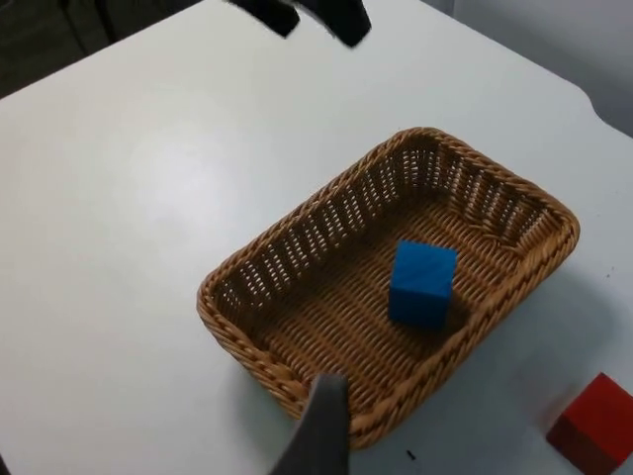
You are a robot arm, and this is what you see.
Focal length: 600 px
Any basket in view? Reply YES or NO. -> YES
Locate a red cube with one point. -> x=593, y=425
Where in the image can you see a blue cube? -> x=423, y=285
